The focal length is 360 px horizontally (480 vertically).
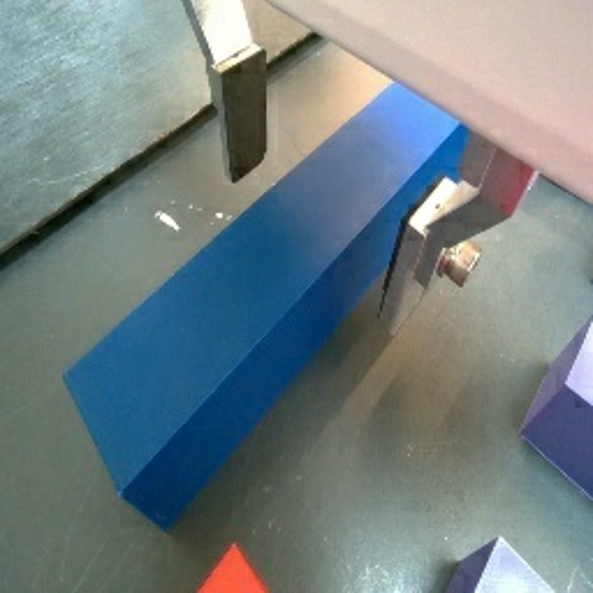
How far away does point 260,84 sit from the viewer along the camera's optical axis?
0.464 feet

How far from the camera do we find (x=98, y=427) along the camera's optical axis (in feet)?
0.333

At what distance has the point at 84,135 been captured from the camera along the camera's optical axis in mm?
194

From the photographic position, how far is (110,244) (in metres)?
0.186

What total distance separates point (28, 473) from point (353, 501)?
0.391 ft

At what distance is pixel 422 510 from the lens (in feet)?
0.400

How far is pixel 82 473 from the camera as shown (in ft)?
0.436

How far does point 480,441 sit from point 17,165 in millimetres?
230

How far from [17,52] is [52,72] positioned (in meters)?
0.015

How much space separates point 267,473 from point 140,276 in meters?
0.096

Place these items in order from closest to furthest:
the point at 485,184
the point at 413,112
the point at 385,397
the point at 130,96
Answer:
the point at 485,184, the point at 385,397, the point at 413,112, the point at 130,96

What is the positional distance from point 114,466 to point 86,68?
17.3cm

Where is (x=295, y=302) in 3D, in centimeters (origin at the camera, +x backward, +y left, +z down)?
(-11.9, -0.2, 0.1)

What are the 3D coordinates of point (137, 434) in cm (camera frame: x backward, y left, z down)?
(-10.0, 4.2, 2.8)

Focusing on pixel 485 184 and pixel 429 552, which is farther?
pixel 429 552

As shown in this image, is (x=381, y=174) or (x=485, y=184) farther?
(x=381, y=174)

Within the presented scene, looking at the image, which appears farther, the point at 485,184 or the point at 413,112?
the point at 413,112

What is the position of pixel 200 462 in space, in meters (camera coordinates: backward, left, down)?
(-0.119, 0.029, 0.040)

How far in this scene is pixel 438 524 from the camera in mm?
120

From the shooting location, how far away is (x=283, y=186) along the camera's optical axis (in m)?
0.145

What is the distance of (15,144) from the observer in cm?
18.0

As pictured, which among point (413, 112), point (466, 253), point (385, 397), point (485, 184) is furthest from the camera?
point (413, 112)

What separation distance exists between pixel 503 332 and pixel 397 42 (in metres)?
0.120
